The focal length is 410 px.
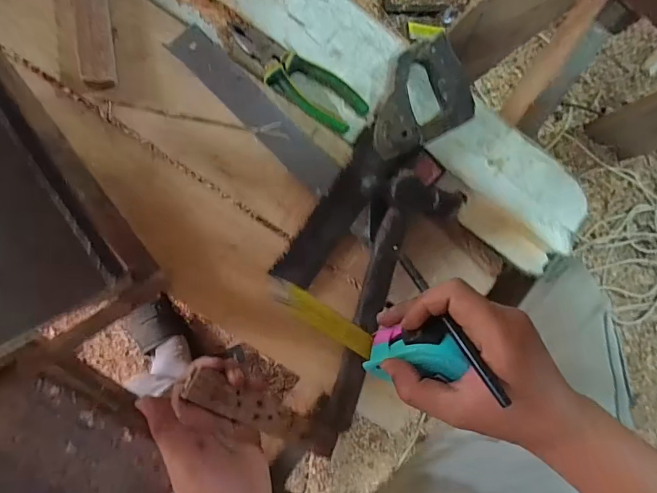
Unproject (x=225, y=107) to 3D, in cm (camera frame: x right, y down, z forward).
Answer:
(-11.0, -14.7, 43.8)

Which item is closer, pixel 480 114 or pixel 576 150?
pixel 480 114

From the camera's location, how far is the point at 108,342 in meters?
0.89

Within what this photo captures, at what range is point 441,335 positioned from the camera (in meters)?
0.29

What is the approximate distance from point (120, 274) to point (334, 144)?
30.3cm

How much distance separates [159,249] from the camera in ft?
1.40

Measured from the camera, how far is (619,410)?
0.43 metres

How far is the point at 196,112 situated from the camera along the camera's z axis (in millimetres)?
437

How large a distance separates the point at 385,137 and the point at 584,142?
831 millimetres

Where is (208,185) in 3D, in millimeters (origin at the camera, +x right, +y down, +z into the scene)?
(-128, -65, 439)

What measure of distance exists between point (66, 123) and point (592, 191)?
1.16 meters

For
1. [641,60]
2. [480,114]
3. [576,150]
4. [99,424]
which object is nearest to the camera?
[99,424]

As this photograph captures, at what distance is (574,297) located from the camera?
498 mm

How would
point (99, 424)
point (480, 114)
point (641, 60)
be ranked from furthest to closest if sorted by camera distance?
point (641, 60)
point (480, 114)
point (99, 424)

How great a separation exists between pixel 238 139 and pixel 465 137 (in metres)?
0.26

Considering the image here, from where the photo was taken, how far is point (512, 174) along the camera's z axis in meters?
0.48

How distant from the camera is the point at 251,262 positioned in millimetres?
443

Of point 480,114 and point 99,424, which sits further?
point 480,114

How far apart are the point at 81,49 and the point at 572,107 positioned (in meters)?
1.12

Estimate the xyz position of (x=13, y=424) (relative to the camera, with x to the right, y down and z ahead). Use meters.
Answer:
(-0.300, 0.170, 0.394)

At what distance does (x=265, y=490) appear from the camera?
34.6 cm

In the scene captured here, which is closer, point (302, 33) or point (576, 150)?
point (302, 33)

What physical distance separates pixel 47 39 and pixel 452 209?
45.2 centimetres
